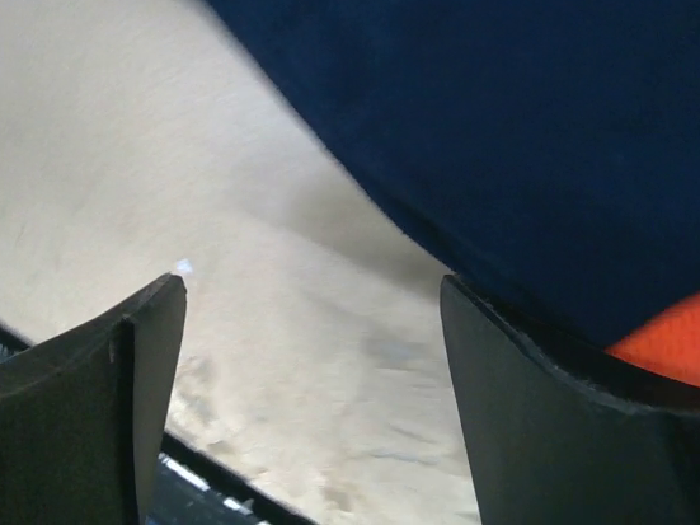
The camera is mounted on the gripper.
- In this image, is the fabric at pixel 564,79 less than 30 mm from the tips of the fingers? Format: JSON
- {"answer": false}
